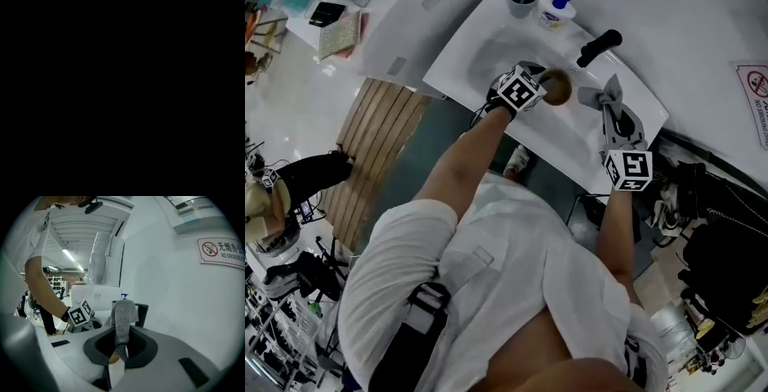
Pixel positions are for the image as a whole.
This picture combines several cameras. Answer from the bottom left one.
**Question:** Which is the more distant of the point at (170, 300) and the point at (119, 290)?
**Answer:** point at (119, 290)

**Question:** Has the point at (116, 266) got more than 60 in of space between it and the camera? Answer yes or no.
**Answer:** no

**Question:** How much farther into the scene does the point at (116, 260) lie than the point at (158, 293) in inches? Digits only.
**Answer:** 14.6

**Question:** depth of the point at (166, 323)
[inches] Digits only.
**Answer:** 8.2

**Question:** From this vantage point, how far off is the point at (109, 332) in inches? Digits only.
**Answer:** 2.8

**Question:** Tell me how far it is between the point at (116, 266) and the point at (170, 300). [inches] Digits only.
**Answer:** 25.1

